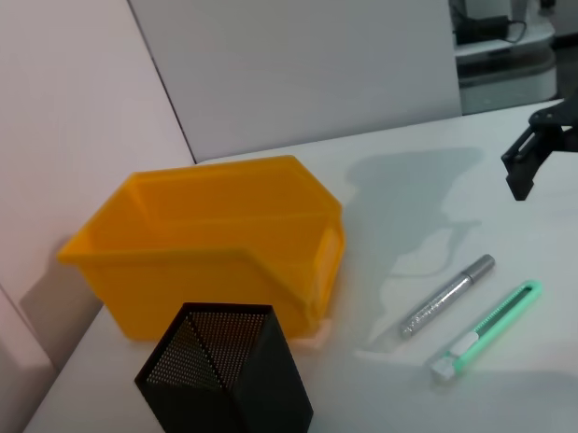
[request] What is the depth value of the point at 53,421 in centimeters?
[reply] approximately 49.5 centimetres
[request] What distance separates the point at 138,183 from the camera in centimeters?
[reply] approximately 58.1 centimetres
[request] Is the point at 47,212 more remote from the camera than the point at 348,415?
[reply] yep
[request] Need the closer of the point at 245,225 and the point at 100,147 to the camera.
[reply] the point at 245,225
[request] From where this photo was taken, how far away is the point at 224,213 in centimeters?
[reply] approximately 57.4 centimetres
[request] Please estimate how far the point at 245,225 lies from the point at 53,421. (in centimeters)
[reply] approximately 24.6 centimetres
